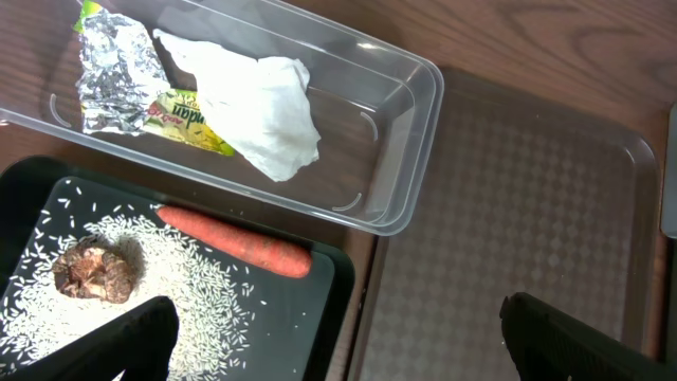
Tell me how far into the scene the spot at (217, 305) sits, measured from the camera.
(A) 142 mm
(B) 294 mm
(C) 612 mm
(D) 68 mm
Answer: (B) 294 mm
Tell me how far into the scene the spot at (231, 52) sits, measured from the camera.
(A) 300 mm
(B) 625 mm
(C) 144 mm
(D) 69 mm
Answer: (A) 300 mm
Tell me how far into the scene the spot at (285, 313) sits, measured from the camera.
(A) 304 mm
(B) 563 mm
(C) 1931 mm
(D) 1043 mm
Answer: (A) 304 mm
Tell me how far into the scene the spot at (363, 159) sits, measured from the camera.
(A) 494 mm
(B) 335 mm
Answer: (B) 335 mm
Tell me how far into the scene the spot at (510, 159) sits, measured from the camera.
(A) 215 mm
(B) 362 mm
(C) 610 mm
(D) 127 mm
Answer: (B) 362 mm
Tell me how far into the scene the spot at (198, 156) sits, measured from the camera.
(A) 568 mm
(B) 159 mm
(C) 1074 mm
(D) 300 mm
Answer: (D) 300 mm
